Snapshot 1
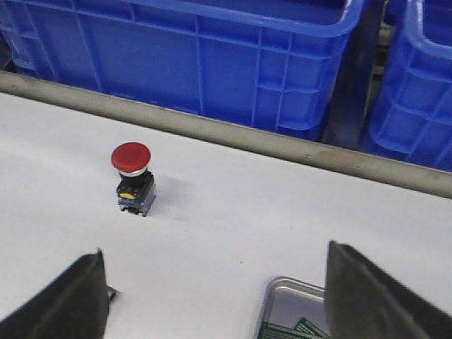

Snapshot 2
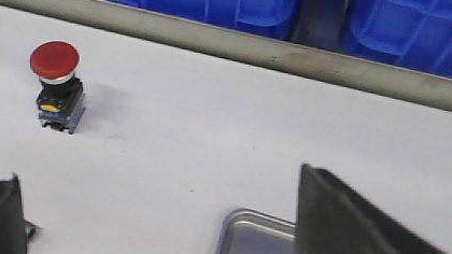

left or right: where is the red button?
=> left
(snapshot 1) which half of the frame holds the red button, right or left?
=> left
